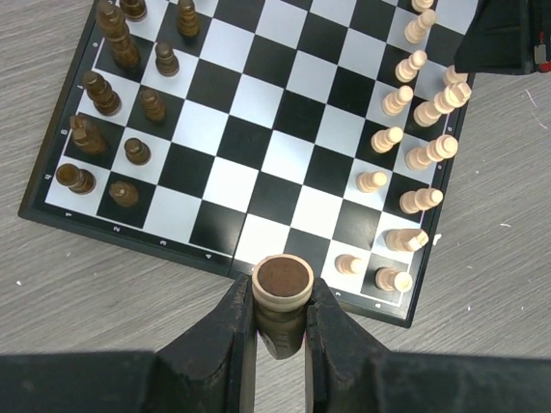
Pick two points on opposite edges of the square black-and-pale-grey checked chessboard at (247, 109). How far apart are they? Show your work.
True size ≈ 28.2 cm
Endpoints: (73, 61), (450, 166)
Size in pixels = sqrt((450 - 73)^2 + (166 - 61)^2) = 391 px
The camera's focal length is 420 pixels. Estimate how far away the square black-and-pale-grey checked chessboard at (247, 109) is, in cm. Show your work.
Depth = focal length * true size / size in pixels = 420 * 28.2 / 391 = 30.3 cm
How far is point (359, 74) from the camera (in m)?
0.31
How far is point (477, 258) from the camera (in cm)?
34.1
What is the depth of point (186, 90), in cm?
28.9
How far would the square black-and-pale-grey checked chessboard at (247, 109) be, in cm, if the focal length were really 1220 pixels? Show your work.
Depth = focal length * true size / size in pixels = 1220 * 28.2 / 391 = 88.0 cm
